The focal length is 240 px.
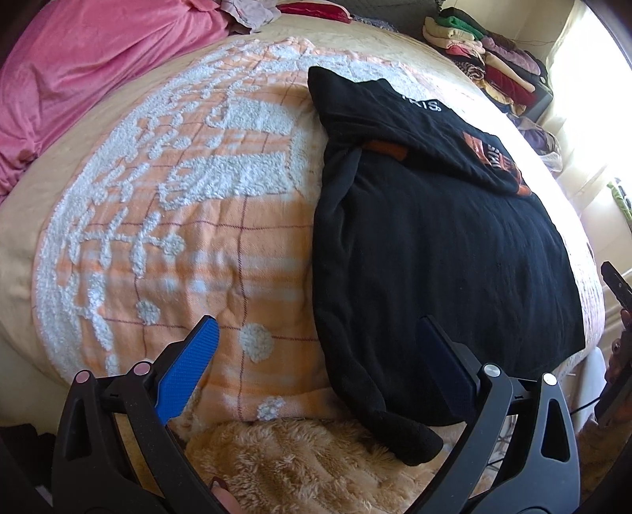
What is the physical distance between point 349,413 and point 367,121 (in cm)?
24.6

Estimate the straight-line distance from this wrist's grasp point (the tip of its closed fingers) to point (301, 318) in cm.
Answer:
2.3

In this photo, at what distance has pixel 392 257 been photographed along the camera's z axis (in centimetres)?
16.0

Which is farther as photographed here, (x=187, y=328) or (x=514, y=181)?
(x=514, y=181)

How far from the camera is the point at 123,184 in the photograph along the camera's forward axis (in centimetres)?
16.7

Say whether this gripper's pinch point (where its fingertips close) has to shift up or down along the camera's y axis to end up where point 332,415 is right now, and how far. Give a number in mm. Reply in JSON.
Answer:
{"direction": "down", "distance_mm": 57}

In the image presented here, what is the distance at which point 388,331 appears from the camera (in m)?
0.14

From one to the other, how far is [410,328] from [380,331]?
2.3cm

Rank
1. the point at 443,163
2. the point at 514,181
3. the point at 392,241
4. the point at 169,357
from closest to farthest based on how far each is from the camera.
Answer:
the point at 169,357 → the point at 392,241 → the point at 443,163 → the point at 514,181

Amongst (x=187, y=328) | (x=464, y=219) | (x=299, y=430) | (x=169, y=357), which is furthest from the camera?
(x=464, y=219)

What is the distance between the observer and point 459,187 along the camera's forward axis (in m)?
0.23

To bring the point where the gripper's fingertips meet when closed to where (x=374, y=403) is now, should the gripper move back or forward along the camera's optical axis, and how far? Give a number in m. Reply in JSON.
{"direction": "back", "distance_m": 0.024}

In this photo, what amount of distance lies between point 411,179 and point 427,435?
203 mm

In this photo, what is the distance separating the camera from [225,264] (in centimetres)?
14.3

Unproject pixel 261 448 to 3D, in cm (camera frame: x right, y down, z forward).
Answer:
(-2.5, 9.3, 8.5)

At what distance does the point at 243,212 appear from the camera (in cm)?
16.6

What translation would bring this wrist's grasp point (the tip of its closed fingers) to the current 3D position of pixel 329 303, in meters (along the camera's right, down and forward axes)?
(0.008, -0.006, 0.006)

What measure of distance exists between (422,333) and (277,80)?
368 mm

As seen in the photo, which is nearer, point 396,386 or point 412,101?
point 396,386

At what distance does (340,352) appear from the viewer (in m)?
0.12

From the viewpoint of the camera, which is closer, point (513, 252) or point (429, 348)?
point (429, 348)

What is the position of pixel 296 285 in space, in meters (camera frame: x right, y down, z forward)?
(-0.012, 0.021, 0.153)

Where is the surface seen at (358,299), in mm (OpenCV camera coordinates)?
(26, 29, 144)

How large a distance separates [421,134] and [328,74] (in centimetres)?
14.0

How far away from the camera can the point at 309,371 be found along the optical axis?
0.453 ft

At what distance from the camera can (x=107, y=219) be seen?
144 mm

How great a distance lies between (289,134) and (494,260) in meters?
0.24
